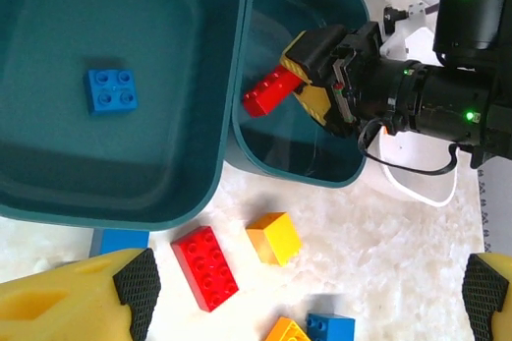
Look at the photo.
[request] After a vertical flip (top swapped with bottom), which half of the image would the single blue brick at (111, 90) be in, right or left?
A) right
B) left
[reply] B)
[request] With pixel columns counted from the left edge, is the centre column minus the single blue brick at (111, 90)'s column negative or positive?
A) positive
B) negative
[reply] A)
